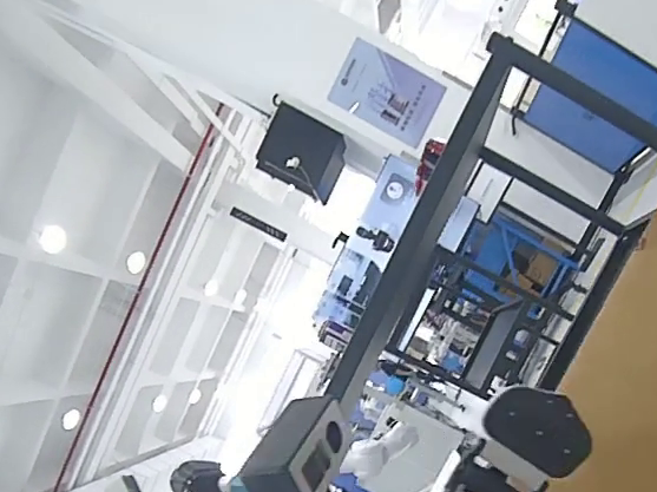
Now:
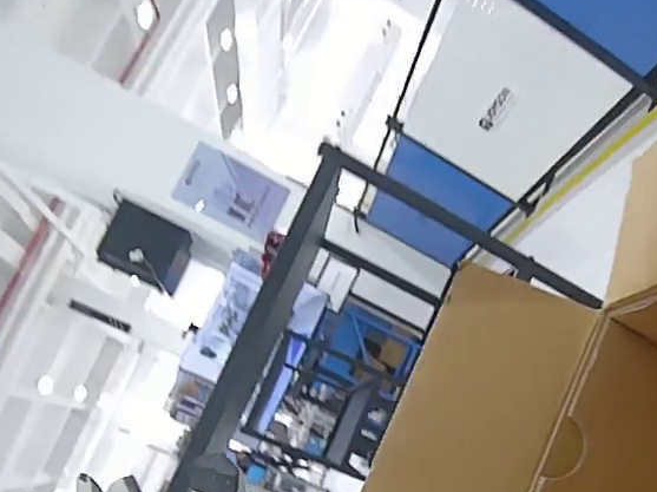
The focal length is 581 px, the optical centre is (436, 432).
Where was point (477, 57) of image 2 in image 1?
out of view
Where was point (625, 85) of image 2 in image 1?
out of view
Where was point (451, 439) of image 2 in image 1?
[633, 405]
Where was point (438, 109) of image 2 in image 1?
out of view
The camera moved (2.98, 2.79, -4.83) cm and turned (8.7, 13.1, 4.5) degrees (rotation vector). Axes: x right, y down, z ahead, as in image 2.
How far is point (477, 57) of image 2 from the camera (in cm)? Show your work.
Same point in image 1: out of view, so can't triangulate
Estimated depth ~ 289.8 cm
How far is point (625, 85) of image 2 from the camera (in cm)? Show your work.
Same point in image 1: out of view, so can't triangulate
Estimated depth ~ 275.4 cm
